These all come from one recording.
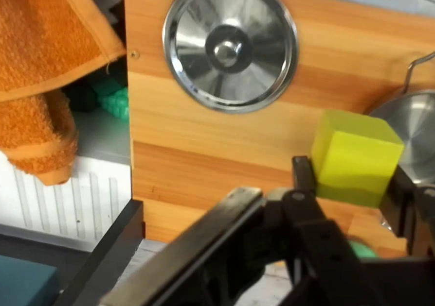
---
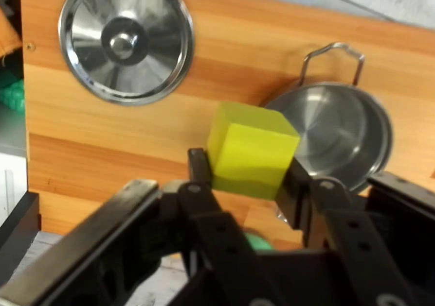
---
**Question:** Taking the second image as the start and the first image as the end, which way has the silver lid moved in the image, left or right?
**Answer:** right

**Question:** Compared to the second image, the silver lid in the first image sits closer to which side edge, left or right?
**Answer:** right

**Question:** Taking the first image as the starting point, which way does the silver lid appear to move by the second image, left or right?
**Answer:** left

